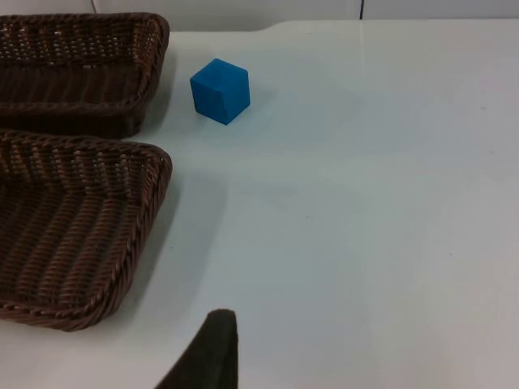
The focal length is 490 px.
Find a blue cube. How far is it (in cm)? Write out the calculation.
Location: (220, 85)
Opposite edges: (191, 79), (249, 102)
Apparent span = √((249 - 191)² + (102 - 79)²) = 62 px
True span ≈ 7.5 cm
Depth = focal length × true span / apparent span = 490 × 7.5 / 62 = 59.3 cm
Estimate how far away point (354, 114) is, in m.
0.587
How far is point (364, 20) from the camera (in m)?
0.719
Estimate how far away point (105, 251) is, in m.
0.461
